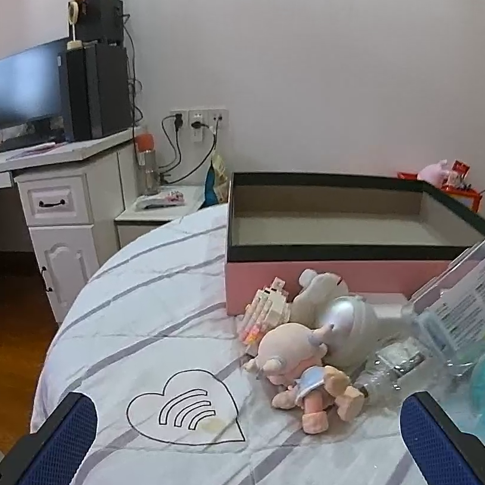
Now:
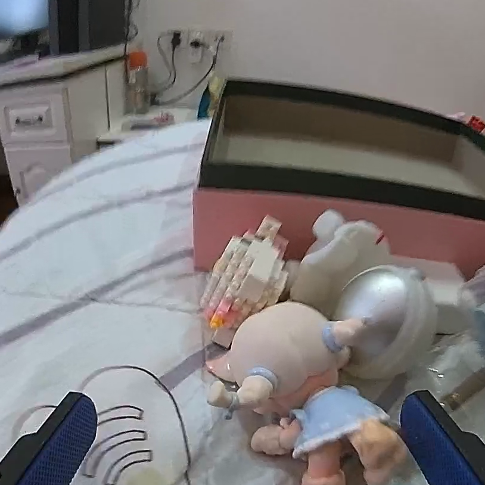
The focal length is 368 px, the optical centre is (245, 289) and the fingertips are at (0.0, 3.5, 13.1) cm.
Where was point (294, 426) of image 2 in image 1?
[295, 388]
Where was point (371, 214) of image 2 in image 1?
[337, 267]
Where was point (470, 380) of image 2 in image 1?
[410, 361]
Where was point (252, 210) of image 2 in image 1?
[264, 274]
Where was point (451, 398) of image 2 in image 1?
[395, 372]
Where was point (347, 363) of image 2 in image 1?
[326, 353]
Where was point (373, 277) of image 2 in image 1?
[335, 303]
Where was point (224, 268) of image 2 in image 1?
[255, 308]
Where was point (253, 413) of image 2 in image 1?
[271, 385]
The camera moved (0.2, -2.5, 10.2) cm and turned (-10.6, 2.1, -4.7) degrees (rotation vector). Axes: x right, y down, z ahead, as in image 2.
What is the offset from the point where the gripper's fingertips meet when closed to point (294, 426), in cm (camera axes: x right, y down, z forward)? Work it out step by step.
In image 1: (295, 388)
Lens distortion: small
Without the rotation = (295, 388) rotated by (10.6, -2.1, 4.7) degrees = (275, 321)
Shift in y = 321 - 426 = -105 px
Pixels from centre = 321 - 289 = 32 px
Depth = (focal length * move down - pixels from centre * move ahead) / shift = (368 * (-2.5) - 32 * 10.2) / (-105) = (-920 - 326.4) / (-105) = -1246.4 / (-105) = 11.9 cm
Right of the camera ≈ 1.7 cm
Down from the camera ≈ 4.7 cm
From the fingertips = (right, down, depth) - fingertips = (1.7, 4.7, 11.9) - (0.0, 3.5, 13.1) = (1.7, 1.2, -1.2) cm
Between the fingers? yes
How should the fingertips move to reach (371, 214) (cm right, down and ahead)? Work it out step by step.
In image 1: (337, 267)
Lens distortion: too large to triangulate
Depth by eye ≈ 17.5 cm
Right of the camera ≈ 6.4 cm
Down from the camera ≈ -3.7 cm
From the fingertips = (right, down, depth) - fingertips = (6.4, -3.7, 17.5) - (0.0, 3.5, 13.1) = (6.4, -7.2, 4.4) cm
Between the fingers? no
